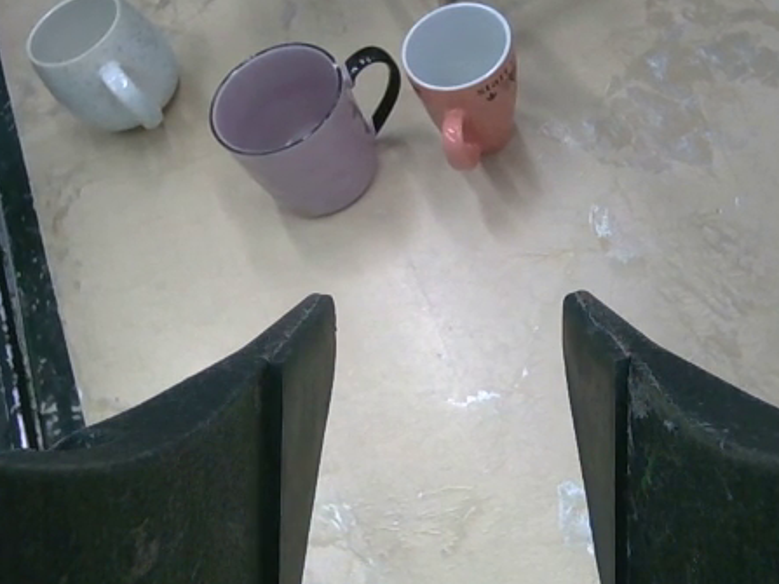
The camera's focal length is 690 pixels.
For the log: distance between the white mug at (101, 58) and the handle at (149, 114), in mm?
50 millimeters.

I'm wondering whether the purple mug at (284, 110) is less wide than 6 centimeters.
No.

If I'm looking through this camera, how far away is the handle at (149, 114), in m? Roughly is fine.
0.51 meters.

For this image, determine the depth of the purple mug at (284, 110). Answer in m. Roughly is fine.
0.48 meters.

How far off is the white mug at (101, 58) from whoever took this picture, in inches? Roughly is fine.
20 inches.

